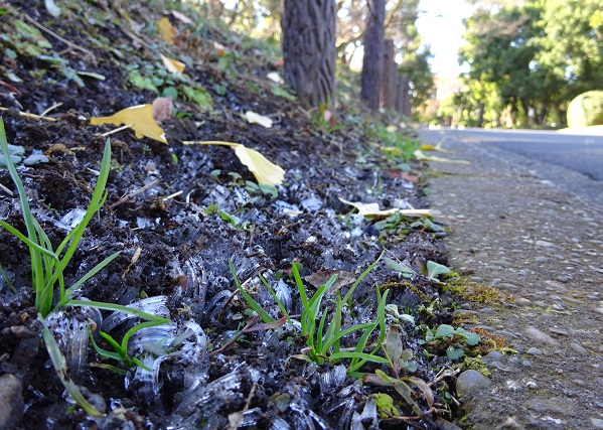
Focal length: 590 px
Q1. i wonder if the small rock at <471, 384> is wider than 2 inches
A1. no

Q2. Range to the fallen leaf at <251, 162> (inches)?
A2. 24

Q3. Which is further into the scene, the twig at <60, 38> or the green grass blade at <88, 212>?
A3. twig

